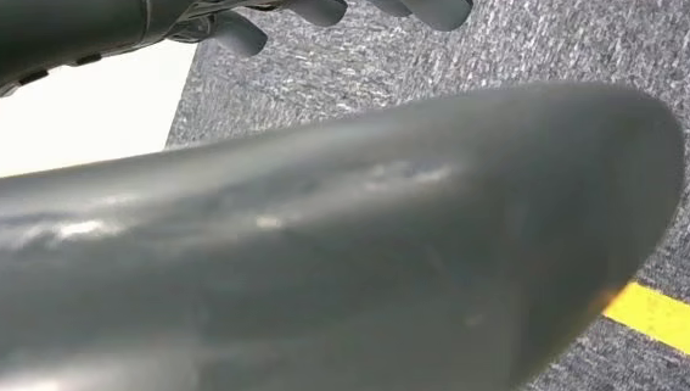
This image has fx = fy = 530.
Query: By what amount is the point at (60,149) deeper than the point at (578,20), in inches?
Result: 14.9
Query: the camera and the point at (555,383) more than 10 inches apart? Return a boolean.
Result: true
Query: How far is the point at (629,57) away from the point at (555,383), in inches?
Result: 12.6
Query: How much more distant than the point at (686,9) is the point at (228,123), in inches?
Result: 16.6
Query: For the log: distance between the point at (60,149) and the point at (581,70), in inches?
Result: 32.2
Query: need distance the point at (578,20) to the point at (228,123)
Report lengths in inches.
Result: 22.2
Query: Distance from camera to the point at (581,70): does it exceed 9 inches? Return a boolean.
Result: true
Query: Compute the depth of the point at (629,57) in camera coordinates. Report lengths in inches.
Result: 19.1
